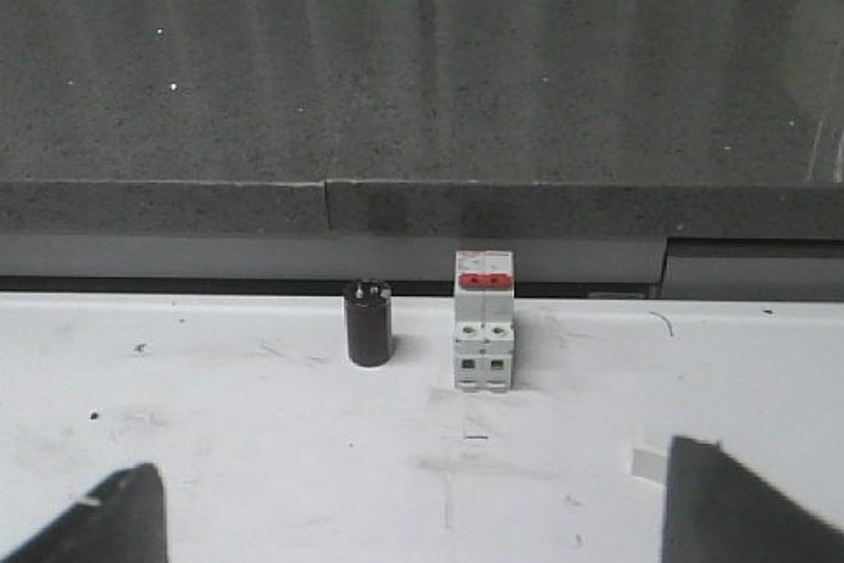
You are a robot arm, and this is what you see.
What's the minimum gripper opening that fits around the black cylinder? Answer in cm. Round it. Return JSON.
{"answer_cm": 3}
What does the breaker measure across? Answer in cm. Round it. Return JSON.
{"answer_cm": 3}
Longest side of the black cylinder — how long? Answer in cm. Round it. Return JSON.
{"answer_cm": 6}
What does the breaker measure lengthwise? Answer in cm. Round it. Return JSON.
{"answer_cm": 8}
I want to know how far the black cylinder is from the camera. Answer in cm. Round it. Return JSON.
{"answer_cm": 53}
